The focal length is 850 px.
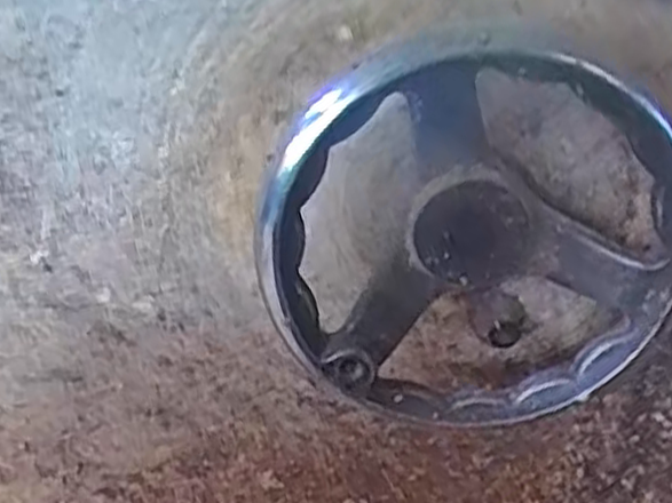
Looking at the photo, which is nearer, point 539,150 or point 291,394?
point 539,150

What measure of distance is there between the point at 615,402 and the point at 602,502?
6.1cm

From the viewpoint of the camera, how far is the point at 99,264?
0.39 meters

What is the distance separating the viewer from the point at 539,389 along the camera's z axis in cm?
34.5

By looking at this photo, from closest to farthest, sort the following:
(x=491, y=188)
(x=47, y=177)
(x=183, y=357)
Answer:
(x=491, y=188)
(x=47, y=177)
(x=183, y=357)

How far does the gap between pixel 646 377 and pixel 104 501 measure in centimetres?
28.0

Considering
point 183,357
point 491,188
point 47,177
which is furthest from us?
point 183,357

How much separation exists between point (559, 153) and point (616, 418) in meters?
0.14

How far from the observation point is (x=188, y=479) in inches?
17.30

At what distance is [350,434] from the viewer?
42.4 centimetres

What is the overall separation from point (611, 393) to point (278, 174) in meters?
0.21

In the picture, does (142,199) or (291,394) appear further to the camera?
(291,394)

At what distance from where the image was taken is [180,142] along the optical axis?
34.9cm

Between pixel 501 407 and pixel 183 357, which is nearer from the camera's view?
pixel 501 407

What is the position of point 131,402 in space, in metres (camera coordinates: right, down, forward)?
(-0.101, 0.075, 0.418)

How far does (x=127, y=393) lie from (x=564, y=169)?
231 mm

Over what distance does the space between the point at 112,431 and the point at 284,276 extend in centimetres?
16.2

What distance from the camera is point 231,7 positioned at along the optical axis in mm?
296

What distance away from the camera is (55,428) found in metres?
0.43

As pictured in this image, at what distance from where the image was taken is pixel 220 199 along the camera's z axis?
36.3cm

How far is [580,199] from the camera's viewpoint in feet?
1.19

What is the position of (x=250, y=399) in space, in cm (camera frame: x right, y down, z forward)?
(-4.2, 7.3, 41.7)

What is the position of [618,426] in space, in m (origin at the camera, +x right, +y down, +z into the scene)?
(0.136, 0.085, 0.415)
